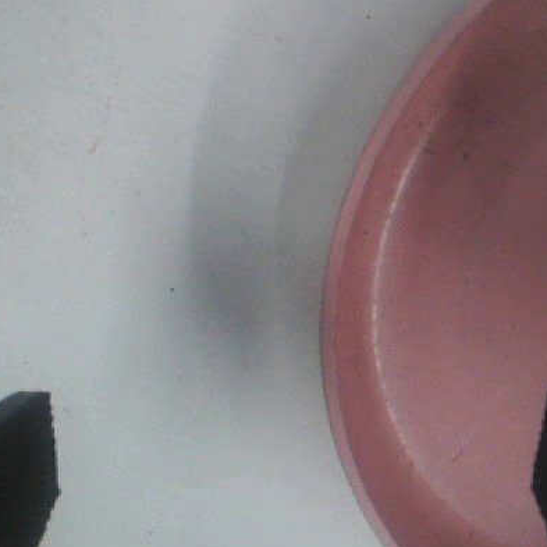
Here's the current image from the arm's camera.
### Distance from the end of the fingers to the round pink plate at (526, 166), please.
Roughly 107 millimetres.

